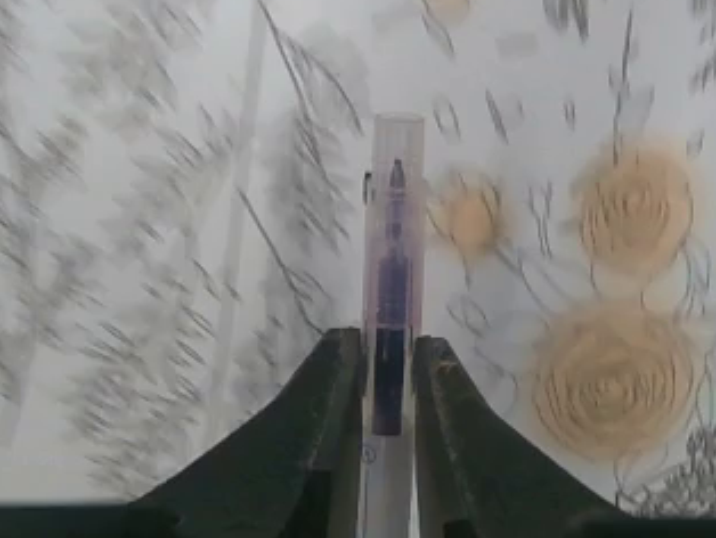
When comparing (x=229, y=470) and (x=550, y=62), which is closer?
(x=229, y=470)

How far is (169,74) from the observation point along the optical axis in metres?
0.190

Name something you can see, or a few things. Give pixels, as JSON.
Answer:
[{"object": "thin clear pen", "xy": [393, 206]}]

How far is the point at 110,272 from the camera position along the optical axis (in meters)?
0.201

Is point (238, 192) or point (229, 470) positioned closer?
point (229, 470)

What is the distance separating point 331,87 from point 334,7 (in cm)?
1.7

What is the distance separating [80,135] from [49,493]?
0.280 ft

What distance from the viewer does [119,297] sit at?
7.98 inches

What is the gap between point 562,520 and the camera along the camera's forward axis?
74mm

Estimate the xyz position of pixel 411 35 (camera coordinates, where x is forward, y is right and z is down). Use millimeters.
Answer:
(190, 12, -50)

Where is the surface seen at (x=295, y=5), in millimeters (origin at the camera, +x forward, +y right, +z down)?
(187, -13, -55)

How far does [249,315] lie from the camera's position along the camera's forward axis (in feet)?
0.671

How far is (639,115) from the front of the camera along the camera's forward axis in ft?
0.641

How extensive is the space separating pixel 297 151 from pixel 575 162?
6.2cm

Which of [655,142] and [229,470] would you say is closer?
[229,470]

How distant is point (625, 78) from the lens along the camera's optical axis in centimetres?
19.3

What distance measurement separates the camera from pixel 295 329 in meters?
0.206

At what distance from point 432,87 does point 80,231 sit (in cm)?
8.3
